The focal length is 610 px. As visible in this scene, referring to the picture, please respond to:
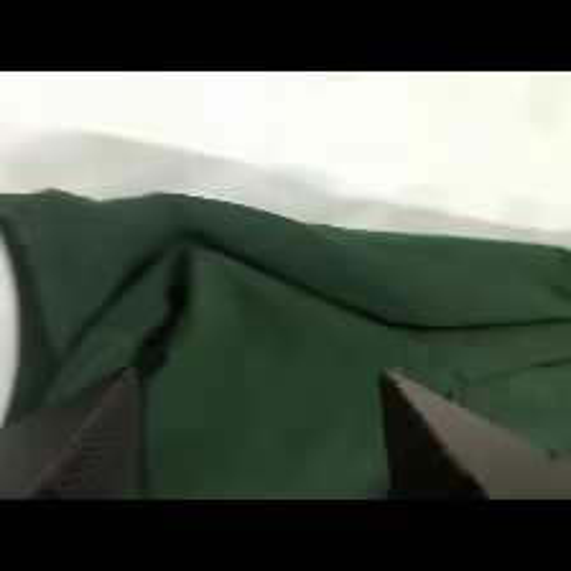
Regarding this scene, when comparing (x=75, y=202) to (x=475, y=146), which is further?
(x=475, y=146)

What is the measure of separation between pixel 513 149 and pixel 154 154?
20.9cm

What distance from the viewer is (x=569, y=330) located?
1.202 ft

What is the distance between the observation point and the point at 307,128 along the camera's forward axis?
0.921ft

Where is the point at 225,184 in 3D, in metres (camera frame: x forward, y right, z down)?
(0.269, -0.018, -0.049)

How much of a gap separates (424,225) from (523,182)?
0.076m

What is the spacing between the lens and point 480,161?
1.099 ft

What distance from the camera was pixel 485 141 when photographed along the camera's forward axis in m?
0.333

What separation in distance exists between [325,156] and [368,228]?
0.045 m

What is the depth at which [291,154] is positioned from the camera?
0.280 meters

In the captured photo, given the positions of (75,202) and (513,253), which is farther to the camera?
(513,253)

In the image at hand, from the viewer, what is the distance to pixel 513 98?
33.5 centimetres

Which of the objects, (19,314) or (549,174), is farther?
(549,174)

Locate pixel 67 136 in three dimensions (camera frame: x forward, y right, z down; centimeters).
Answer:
(23.3, -7.6, -6.1)

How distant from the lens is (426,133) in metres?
0.313

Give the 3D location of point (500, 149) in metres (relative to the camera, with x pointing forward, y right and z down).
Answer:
(0.340, 0.130, -0.081)

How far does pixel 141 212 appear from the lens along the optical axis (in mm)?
235

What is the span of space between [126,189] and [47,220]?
40mm

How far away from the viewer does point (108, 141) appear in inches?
9.49

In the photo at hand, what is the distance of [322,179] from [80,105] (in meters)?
0.115

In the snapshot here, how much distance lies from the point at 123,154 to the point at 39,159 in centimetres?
3.2
